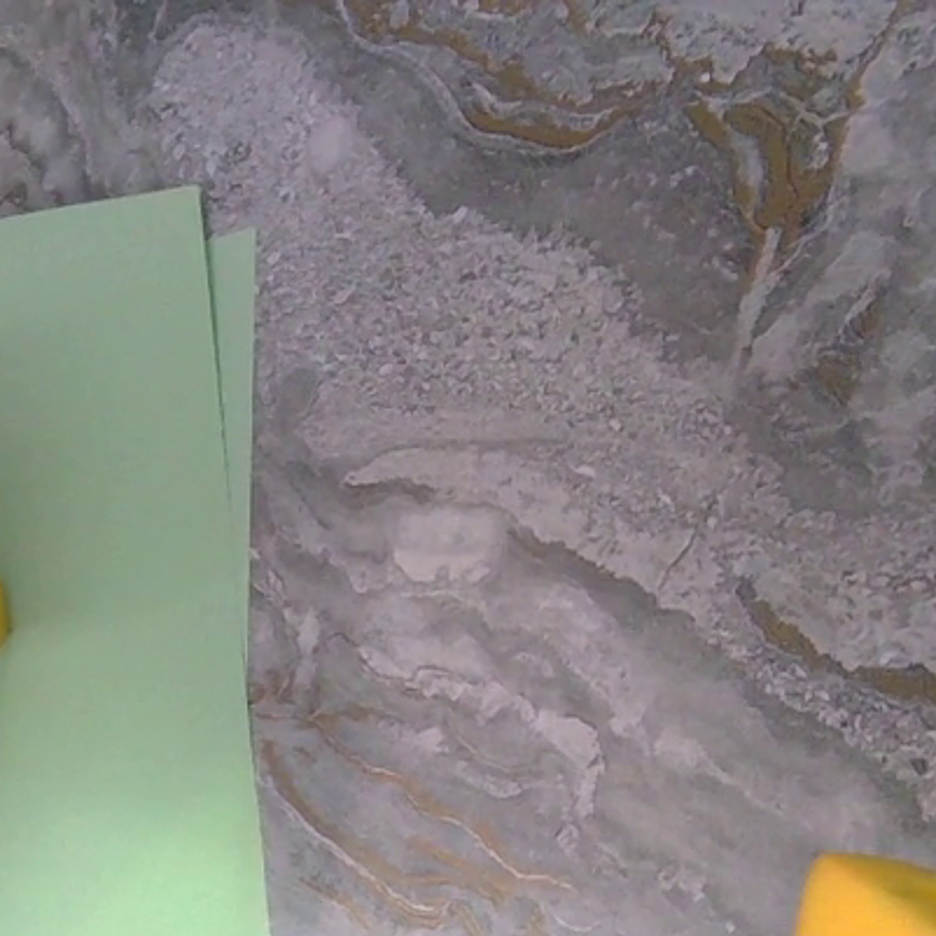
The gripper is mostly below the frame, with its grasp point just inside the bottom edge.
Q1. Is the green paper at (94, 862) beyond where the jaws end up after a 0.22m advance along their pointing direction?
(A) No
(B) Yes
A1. A

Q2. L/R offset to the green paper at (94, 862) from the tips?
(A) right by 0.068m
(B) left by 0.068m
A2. B

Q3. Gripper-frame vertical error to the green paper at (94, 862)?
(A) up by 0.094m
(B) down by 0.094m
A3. B

